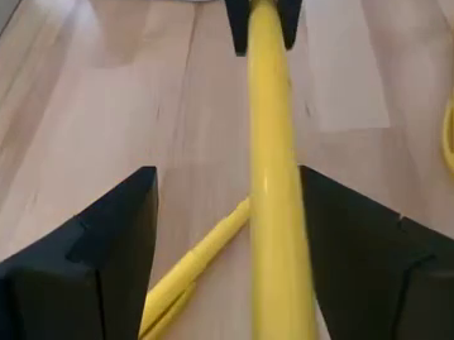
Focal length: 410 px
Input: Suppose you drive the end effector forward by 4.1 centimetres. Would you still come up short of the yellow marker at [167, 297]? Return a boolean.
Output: True
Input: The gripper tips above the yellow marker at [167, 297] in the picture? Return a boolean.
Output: True.
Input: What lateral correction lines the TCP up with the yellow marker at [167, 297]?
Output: My estimate is 0.8 inches to the left.
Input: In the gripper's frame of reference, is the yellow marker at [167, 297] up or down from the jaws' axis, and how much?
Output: Go 3.6 inches down.
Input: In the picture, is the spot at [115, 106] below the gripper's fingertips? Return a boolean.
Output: False.
